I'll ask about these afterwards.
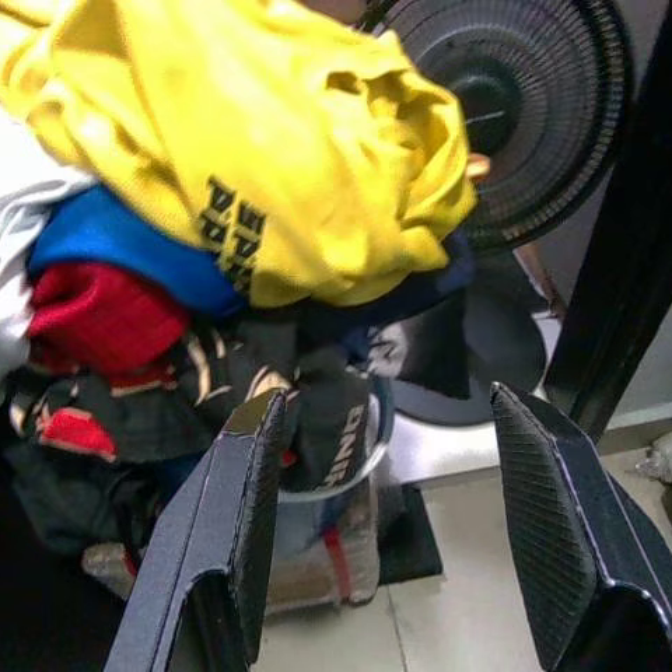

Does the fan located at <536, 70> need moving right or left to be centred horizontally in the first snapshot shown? Left
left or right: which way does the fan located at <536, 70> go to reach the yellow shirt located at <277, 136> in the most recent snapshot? Left
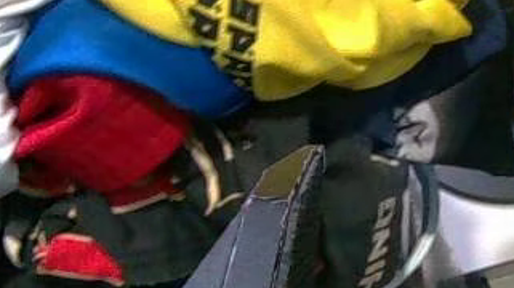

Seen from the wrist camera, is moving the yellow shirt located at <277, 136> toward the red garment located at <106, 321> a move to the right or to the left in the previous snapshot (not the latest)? Left
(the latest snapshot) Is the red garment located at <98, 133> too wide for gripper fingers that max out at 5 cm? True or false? True
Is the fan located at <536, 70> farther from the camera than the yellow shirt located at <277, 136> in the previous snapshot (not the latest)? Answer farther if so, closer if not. Farther
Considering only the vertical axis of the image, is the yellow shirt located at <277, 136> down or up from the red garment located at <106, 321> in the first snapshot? Up
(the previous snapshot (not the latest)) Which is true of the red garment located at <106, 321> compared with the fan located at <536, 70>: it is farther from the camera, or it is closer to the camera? Closer
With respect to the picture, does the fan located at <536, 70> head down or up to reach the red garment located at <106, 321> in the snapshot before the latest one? Down
